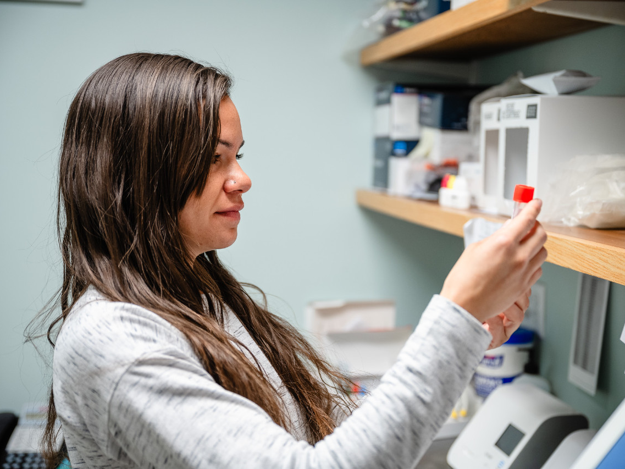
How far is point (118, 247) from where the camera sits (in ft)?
2.37

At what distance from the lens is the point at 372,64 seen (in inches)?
71.0

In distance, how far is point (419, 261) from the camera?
75.5 inches

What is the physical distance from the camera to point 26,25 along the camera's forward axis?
1578mm

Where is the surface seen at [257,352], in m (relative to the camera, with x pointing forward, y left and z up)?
(0.86, 0.08, -0.18)

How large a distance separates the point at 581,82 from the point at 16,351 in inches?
64.8

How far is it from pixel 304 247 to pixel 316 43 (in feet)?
2.14

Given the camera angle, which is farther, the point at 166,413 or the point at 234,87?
the point at 234,87

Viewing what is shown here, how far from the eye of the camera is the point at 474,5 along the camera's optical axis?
1.06 metres

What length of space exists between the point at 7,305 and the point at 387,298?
1182 mm

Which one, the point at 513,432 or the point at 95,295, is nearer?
the point at 95,295

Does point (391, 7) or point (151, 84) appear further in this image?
point (391, 7)

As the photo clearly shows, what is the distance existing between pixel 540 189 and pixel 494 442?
0.59 meters

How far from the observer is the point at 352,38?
1765mm

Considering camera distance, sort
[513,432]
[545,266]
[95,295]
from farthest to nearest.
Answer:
[545,266]
[513,432]
[95,295]

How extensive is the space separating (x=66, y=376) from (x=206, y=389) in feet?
0.56

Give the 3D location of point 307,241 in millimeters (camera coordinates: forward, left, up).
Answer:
(1844, 16, -22)

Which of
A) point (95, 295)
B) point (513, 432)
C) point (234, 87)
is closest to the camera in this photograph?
point (95, 295)

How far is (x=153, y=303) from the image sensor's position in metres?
0.69

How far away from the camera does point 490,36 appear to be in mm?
1377

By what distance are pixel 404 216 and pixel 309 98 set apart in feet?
1.89

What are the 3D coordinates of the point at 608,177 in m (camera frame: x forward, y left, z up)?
(0.91, -0.49, 0.10)

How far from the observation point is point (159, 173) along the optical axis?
72 cm
